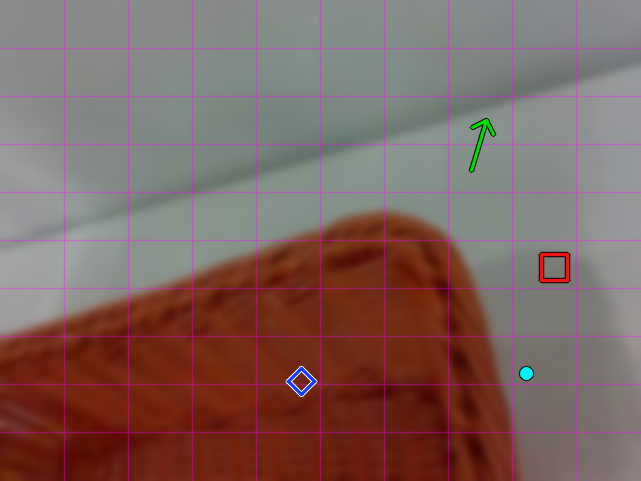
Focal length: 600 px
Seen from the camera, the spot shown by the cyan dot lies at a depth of 0.265 meters.
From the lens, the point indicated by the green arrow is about 0.358 meters away.
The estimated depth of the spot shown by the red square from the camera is 0.283 meters.
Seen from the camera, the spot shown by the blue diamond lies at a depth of 0.300 meters.
